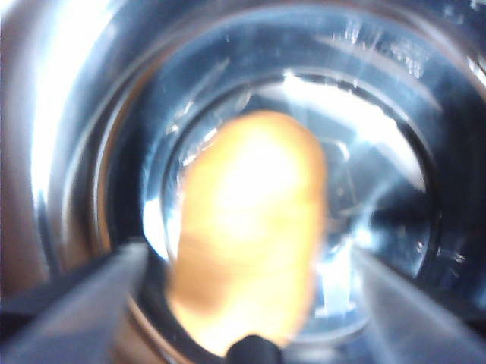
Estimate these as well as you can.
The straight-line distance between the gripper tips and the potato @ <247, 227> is 2 cm.
